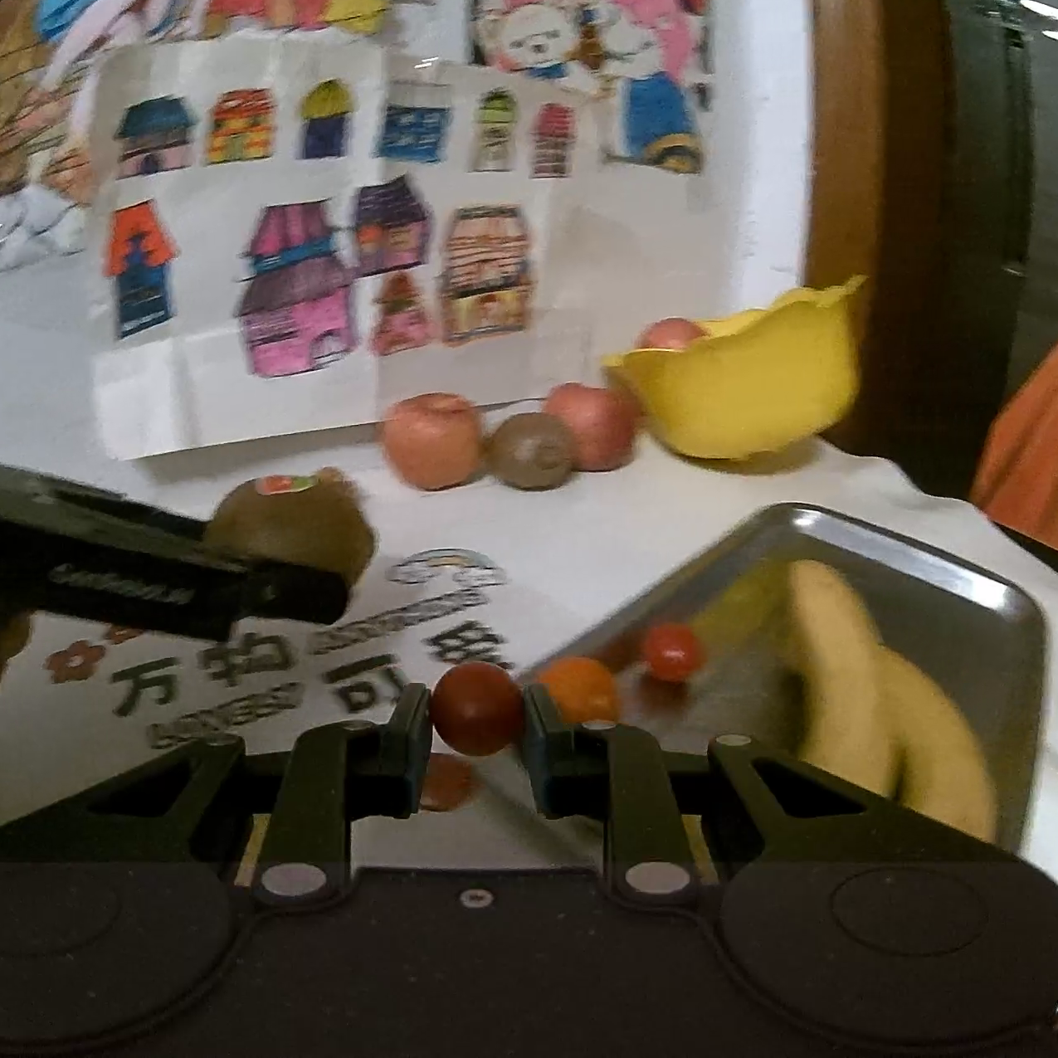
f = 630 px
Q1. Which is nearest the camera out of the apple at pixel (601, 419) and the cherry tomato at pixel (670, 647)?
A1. the cherry tomato

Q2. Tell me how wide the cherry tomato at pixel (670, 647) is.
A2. around 24 millimeters

